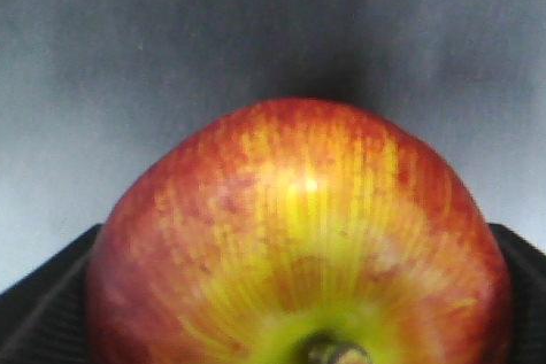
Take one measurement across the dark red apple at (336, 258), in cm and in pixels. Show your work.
Real size ≈ 6.8 cm
Opposite edges: (92, 258), (501, 258)
Size in pixels = 501 − 92 = 409 px
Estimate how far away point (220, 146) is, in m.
0.092
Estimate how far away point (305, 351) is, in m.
0.087
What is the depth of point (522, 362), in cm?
7.0
